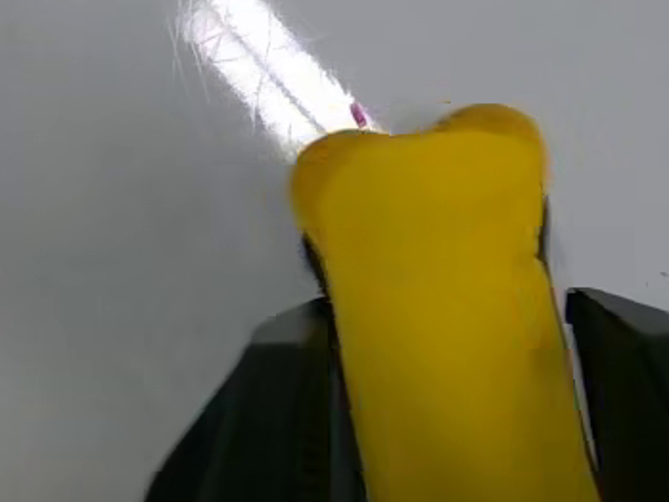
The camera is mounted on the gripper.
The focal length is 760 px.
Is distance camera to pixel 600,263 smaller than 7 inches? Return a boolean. True
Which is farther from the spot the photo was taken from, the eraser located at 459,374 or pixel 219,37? Pixel 219,37, it's more distant.
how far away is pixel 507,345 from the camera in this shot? That's 3.9 inches.
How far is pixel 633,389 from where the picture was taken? 3.1 inches or so.
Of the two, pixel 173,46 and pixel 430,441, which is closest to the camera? Pixel 430,441 is closer to the camera.
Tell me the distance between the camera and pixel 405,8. It's roughly 5.4 inches from the lens.
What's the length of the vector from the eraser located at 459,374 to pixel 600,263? About 1.6 inches, straight-line.
